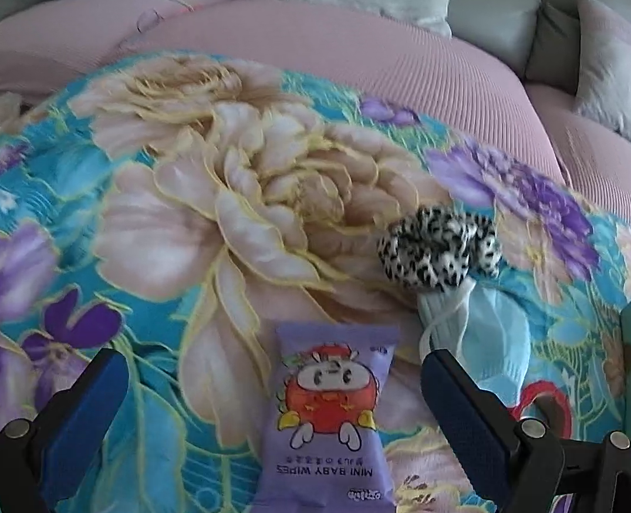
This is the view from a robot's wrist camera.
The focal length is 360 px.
(1) Point to the crumpled blue face mask, then give the depth in centimetres.
Solution: x=479, y=335, 16 cm
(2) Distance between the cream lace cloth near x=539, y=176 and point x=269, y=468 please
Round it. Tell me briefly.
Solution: I can't spot any cream lace cloth.
(3) Is it the case that point x=525, y=41 lies farther from the camera than the leopard-print scrunchie?
Solution: Yes
